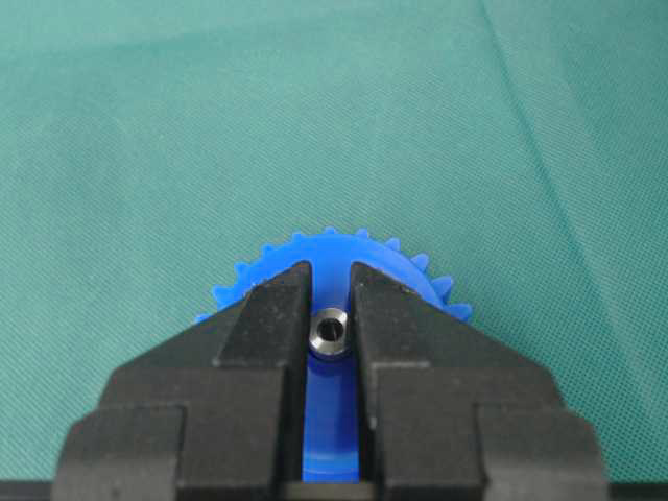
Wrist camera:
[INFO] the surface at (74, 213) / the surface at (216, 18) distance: 0.104 metres.
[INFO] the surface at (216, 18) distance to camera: 0.283 metres.
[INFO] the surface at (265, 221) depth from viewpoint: 0.237 metres.
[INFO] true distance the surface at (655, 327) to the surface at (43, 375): 0.193 metres.
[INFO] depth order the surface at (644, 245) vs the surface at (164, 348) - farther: The surface at (644, 245).
